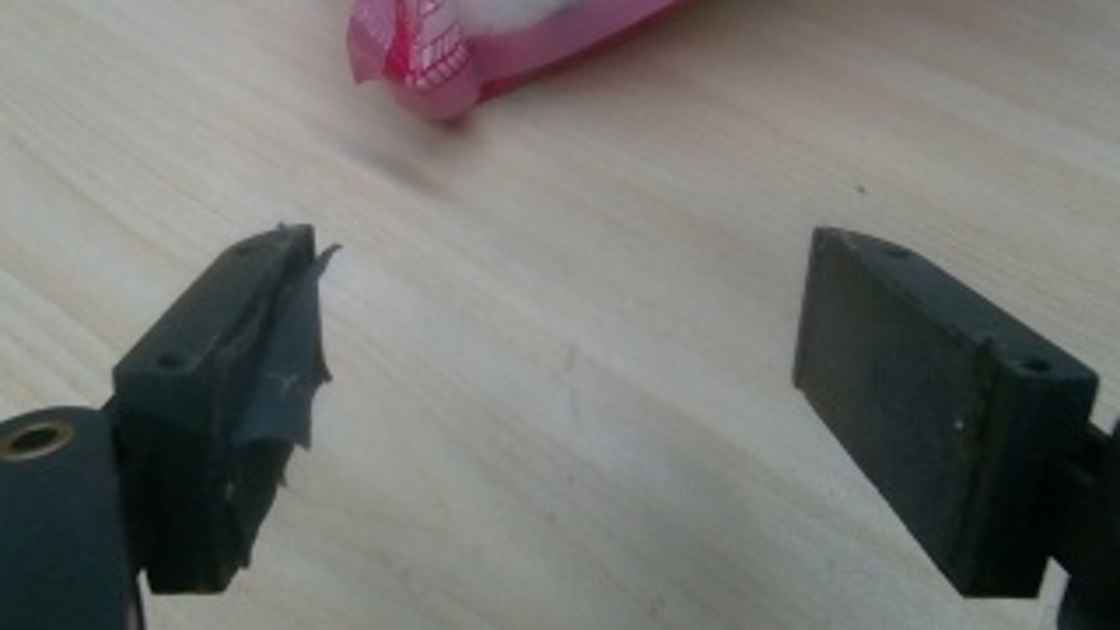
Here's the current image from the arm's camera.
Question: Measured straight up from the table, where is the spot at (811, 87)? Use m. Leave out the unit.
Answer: 0.000

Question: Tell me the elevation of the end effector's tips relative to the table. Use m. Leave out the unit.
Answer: 0.033

